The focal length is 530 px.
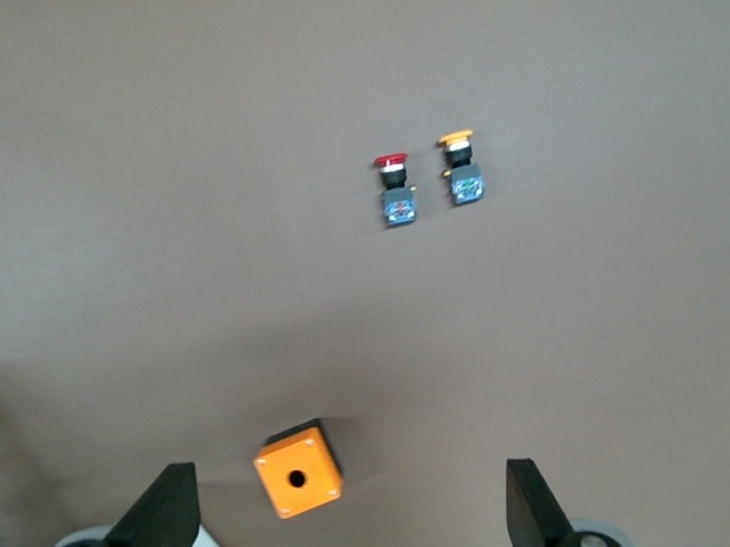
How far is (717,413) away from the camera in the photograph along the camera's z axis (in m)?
0.621

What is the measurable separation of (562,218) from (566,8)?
235 millimetres

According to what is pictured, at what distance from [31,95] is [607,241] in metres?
0.692

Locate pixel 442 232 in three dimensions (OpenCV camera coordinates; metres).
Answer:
(0.091, -0.048, 0.614)

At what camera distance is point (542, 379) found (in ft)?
2.056

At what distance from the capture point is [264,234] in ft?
2.049

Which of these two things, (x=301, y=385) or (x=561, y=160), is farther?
(x=301, y=385)

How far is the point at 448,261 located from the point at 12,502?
628 millimetres

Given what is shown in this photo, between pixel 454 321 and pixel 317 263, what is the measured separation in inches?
6.97

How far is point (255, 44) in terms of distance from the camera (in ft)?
1.972

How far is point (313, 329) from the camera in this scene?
2.079 ft

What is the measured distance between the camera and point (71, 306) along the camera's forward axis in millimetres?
645

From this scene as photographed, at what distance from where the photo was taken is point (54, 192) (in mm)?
631

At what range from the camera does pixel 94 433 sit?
0.660 metres

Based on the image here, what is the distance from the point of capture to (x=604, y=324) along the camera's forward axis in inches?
24.25

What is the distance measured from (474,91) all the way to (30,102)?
1.684 ft

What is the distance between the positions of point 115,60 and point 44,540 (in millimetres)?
604

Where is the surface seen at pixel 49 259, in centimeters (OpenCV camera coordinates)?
(-37.8, -1.7, 64.0)

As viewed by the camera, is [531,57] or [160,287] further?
[160,287]

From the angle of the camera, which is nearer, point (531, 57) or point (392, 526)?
point (531, 57)

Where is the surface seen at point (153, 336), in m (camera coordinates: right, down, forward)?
(-0.256, 0.077, 0.644)
